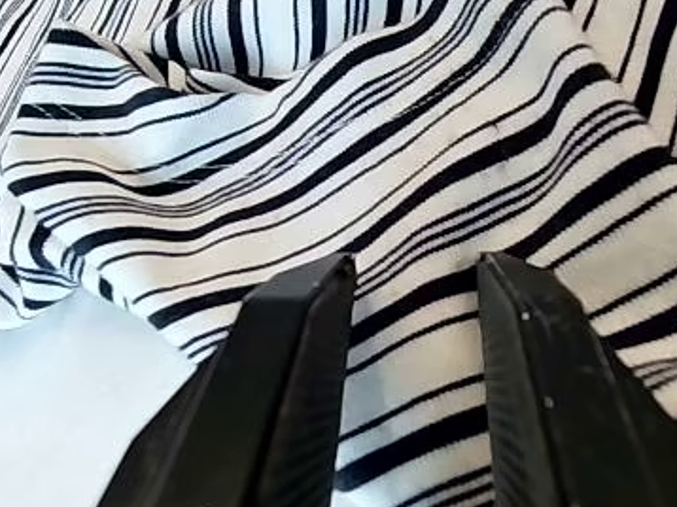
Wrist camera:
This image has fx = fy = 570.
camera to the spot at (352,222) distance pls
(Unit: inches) ~4.6 inches
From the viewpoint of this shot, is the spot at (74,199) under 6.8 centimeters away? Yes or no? no
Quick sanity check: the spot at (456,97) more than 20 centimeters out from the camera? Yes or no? no
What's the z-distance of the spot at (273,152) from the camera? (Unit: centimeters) ~13.7 centimeters
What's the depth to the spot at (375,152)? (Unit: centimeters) ~12.2 centimeters
